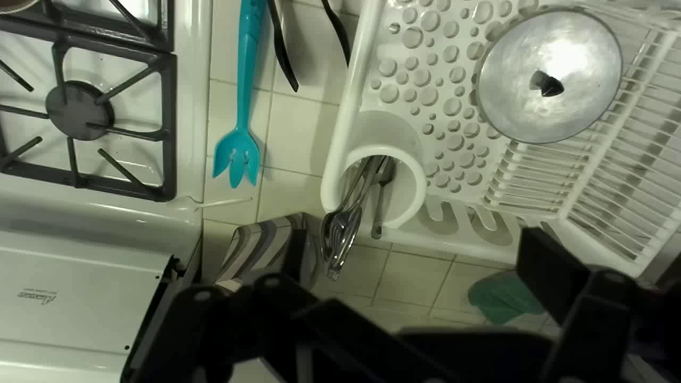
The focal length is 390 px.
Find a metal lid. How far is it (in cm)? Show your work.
Location: (549, 76)
Opposite edges: (515, 25), (584, 128)
Span in the image = √((584 − 515)² + (128 − 25)²) = 124 px
True span ≈ 15.0 cm
Depth = focal length × true span / span in the image = 390 × 15.0 / 124 = 47.2 cm
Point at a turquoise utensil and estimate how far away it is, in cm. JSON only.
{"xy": [237, 152], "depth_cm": 54.6}
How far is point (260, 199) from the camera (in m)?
0.601
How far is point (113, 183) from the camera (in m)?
0.597
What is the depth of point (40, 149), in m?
0.574
